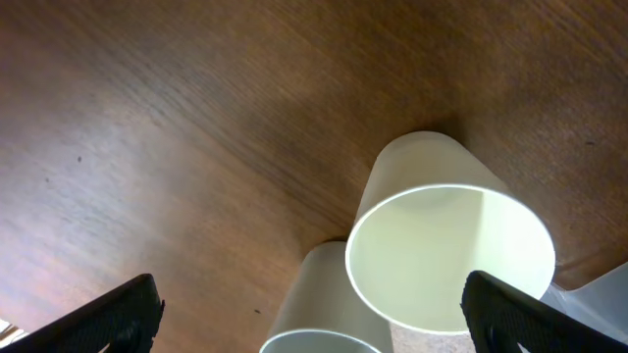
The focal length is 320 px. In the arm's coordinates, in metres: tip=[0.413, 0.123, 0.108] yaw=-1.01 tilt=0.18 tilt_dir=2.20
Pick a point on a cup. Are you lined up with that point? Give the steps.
Cup: at (444, 226)
Going straight down, the gripper lands at: (348, 148)
Error right in the picture ≈ 0.060 m
Error up in the picture ≈ -0.036 m
Picture right, in the arm's axes = (cos(yaw), sin(yaw)) = (cos(-1.01), sin(-1.01)) = (0.532, -0.847)
Picture up, in the arm's axes = (-sin(yaw), cos(yaw)) = (0.847, 0.532)
Move = error right · picture right + error up · picture up = 0.060 · (0.532, -0.847) + (-0.036) · (0.847, 0.532) = (0.001, -0.070) m
Goal = tip + move = (0.413, 0.123) + (0.001, -0.070) = (0.414, 0.053) m
Distance to move = √(0.001² + (-0.070)²) = 0.070 m
Lined up (within 0.02 m)? 0.070 ≥ 0.02, so no
